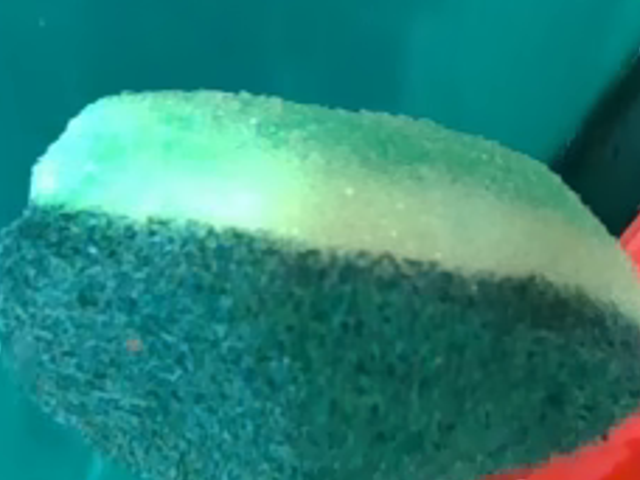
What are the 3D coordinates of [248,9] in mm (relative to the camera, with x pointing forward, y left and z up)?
(207, 16, 53)

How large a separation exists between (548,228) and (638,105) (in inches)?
5.58

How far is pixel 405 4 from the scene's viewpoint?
204mm

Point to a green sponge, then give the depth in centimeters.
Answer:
(307, 357), 6.7 centimeters

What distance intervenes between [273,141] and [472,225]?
0.02 meters

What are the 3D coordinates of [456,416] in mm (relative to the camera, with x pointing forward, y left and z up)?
(71, -11, -14)

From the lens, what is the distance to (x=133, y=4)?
0.21 meters

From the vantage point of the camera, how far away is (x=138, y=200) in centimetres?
6.7

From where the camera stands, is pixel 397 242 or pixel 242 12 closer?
pixel 397 242

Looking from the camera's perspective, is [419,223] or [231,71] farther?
[231,71]

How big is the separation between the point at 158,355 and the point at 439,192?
0.082 ft

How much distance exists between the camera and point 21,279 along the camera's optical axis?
0.232 feet

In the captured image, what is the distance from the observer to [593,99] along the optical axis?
0.21 meters

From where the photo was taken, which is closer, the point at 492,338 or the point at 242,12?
the point at 492,338

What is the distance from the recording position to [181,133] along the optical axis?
2.82 inches

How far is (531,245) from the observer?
72 mm

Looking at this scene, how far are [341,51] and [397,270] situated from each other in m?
0.15

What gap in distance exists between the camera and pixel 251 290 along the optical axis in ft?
0.21
